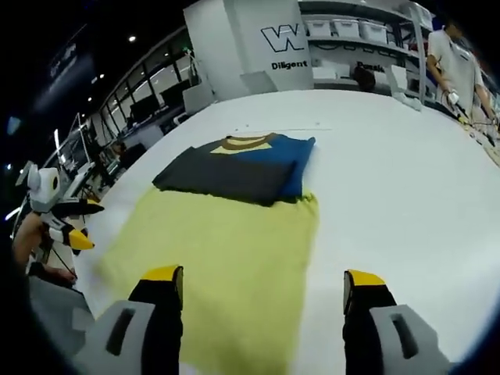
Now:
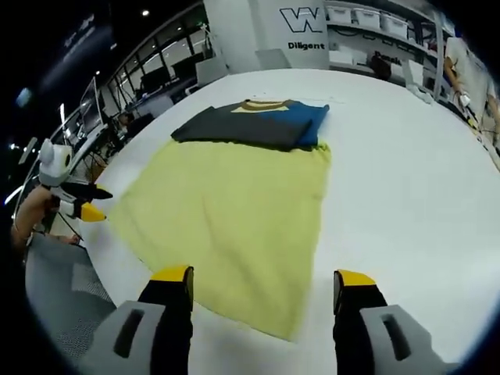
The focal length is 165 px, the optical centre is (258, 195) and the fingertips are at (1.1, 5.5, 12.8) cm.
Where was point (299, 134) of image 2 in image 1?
[282, 183]
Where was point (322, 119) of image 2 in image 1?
[307, 157]
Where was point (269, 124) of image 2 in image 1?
[249, 171]
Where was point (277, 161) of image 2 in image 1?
[259, 218]
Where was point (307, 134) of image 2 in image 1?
[291, 181]
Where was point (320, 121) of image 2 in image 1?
[306, 159]
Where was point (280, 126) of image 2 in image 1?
[260, 173]
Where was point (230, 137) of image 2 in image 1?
[208, 187]
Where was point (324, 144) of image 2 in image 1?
[309, 193]
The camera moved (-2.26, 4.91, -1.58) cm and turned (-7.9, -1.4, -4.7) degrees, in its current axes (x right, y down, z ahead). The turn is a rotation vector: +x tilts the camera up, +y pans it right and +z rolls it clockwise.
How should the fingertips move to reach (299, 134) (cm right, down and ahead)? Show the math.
Same point in image 1: (282, 183)
Lens distortion: too large to triangulate
Depth by eye ~ 24.5 cm
Right of the camera ~ 6.5 cm
Down from the camera ~ -9.7 cm
From the fingertips = (right, down, depth) - fingertips = (6.5, -9.7, 24.5) - (1.1, 5.5, 12.8) = (5.4, -15.2, 11.7) cm
Would closing now pinch that exact spot? no
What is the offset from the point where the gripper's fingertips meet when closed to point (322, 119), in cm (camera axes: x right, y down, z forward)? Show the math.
Same point in image 1: (307, 157)
Lens distortion: too large to triangulate
Depth by eye ~ 27.1 cm
Right of the camera ~ 11.9 cm
Down from the camera ~ -14.2 cm
From the fingertips = (right, down, depth) - fingertips = (11.9, -14.2, 27.1) - (1.1, 5.5, 12.8) = (10.8, -19.7, 14.3) cm
Would closing now pinch that exact spot? no
